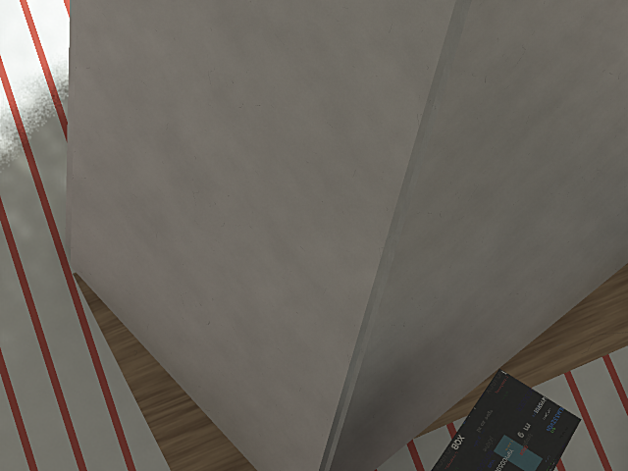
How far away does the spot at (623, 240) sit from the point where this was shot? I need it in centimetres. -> 154
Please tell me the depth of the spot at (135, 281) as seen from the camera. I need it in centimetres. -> 147
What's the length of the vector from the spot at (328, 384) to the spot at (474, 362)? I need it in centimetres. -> 20
